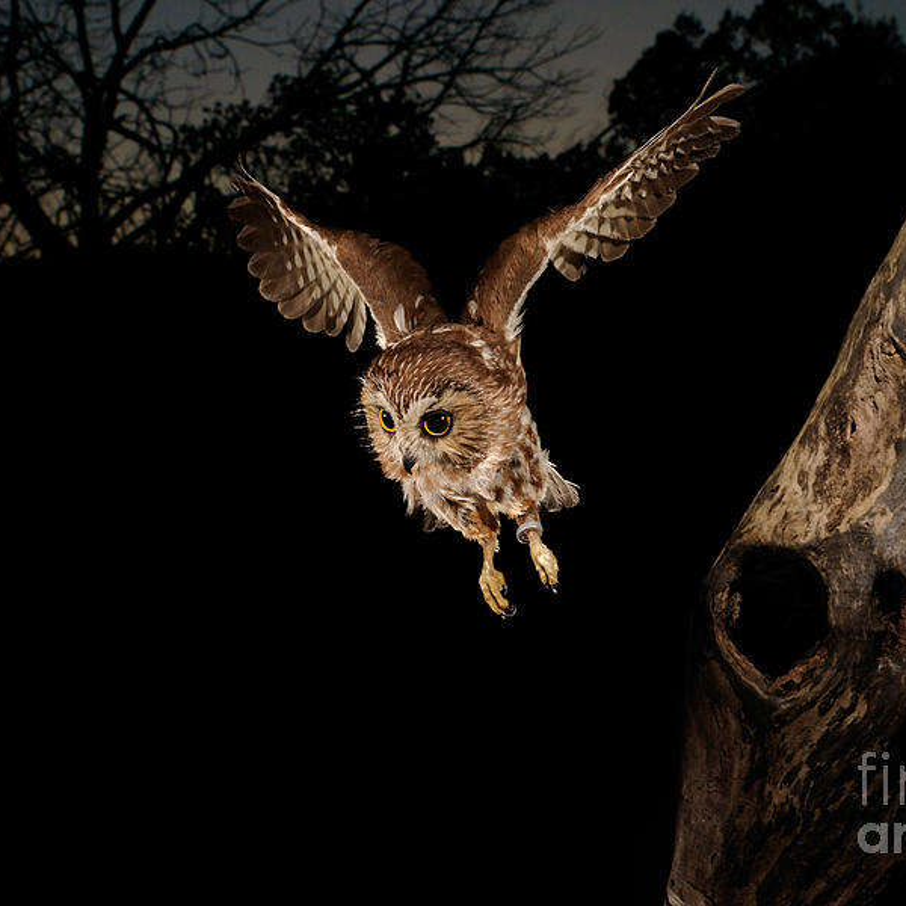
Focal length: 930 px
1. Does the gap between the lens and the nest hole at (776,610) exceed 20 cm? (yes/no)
yes
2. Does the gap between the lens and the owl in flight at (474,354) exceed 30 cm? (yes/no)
yes
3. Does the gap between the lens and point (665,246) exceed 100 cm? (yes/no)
no
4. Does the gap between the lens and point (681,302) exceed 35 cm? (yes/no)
yes
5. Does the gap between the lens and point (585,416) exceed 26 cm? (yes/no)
yes
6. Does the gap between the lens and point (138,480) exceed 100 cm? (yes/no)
no
